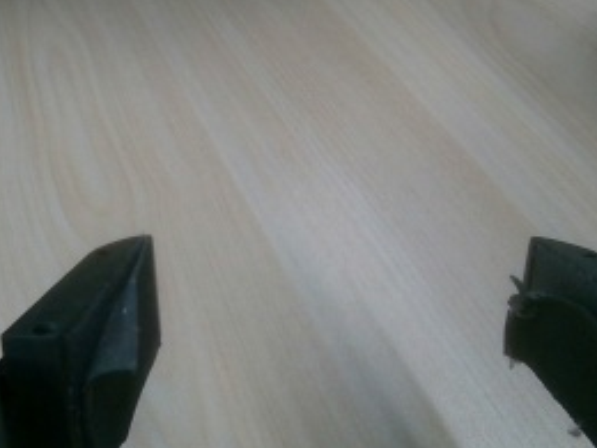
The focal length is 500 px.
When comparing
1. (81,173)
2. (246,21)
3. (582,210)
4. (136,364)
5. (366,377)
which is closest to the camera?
(136,364)

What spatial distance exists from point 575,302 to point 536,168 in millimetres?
107

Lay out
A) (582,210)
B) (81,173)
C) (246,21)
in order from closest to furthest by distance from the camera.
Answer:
(582,210), (81,173), (246,21)

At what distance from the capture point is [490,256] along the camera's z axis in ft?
0.532

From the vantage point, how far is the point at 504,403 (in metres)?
0.139

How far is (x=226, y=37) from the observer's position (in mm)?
225

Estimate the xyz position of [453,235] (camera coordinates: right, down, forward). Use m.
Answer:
(0.052, 0.004, 0.167)

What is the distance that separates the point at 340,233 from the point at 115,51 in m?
0.138

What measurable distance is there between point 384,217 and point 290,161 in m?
0.041

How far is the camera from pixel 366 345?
14.9 cm

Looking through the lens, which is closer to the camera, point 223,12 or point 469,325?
point 469,325

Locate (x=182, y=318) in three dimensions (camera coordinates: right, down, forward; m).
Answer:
(-0.037, 0.030, 0.157)

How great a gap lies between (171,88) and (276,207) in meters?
0.077

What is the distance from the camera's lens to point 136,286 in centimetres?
8.4

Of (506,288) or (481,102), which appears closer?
(506,288)

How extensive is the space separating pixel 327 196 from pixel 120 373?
0.376 ft

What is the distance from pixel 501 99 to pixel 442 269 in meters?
0.080

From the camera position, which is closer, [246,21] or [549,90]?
[549,90]

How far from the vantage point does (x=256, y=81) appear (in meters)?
0.210

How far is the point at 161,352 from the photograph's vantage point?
5.97 inches

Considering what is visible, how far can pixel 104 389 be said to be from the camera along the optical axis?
7.0 centimetres

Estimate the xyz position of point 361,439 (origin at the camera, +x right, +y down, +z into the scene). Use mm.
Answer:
(17, 59, 136)

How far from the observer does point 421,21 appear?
224 millimetres
